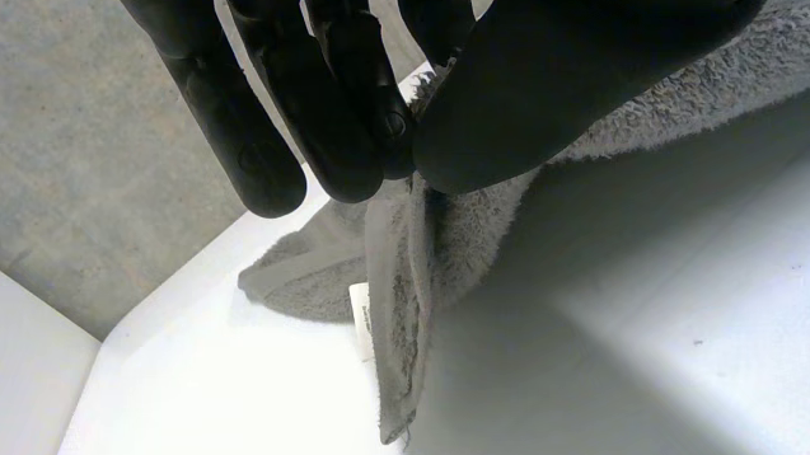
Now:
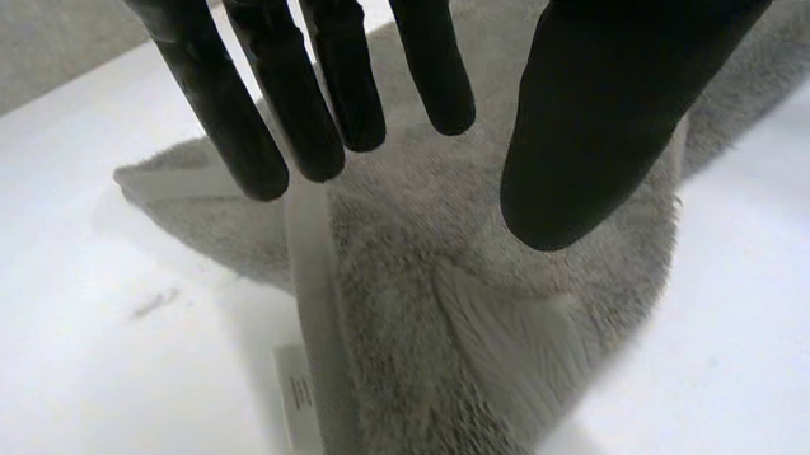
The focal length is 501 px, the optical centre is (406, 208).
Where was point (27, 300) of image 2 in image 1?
out of view
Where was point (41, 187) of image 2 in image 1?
[210, 373]
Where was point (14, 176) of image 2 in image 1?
[185, 353]
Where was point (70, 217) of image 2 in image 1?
[242, 429]
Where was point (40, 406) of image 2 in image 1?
out of view
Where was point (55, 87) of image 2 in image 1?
[218, 232]
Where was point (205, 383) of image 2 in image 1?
out of view
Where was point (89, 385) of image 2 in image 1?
out of view
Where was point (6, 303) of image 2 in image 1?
out of view
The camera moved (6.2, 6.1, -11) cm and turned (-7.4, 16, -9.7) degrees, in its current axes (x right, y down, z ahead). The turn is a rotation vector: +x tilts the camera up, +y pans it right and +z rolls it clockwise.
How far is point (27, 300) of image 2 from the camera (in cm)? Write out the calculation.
Same point in image 1: out of view, so can't triangulate
Estimated depth ~ 30.8 cm
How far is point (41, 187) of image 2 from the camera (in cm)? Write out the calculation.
Same point in image 1: (210, 373)
Lens distortion: small
Corrected for the turn = (210, 373) rotated by (7.4, -16, 9.7) degrees = (9, 273)
Shift in y = 273 - 187 = 86 px
Pixels from centre = 273 - 208 = 65 px
Depth = (focal length * move down - pixels from centre * move ahead) / shift = (501 * 6.1 - 65 * (-11)) / 86 = (3056.1 - (-715)) / 86 = 3771.1 / 86 = 43.9 cm
